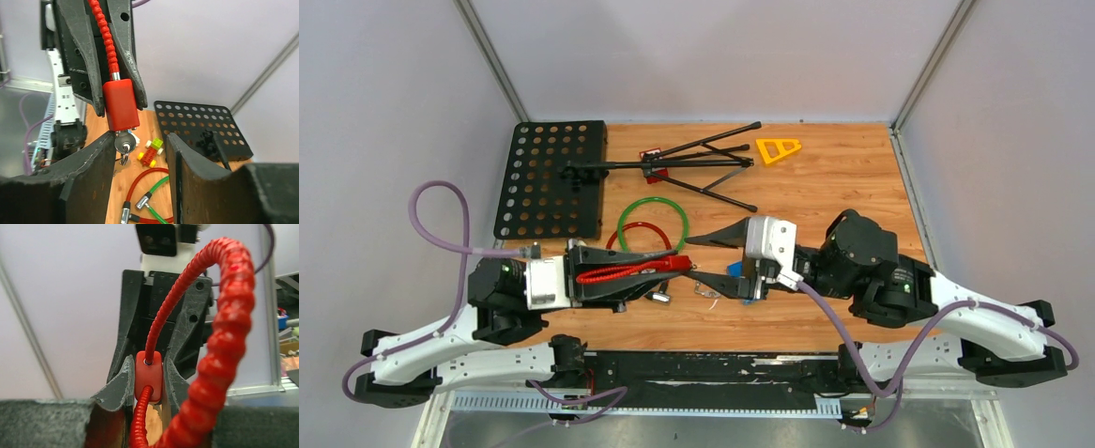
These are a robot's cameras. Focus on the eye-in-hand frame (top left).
The small silver key at pixel (123, 141) lies roughly 2 cm from the fingertips.
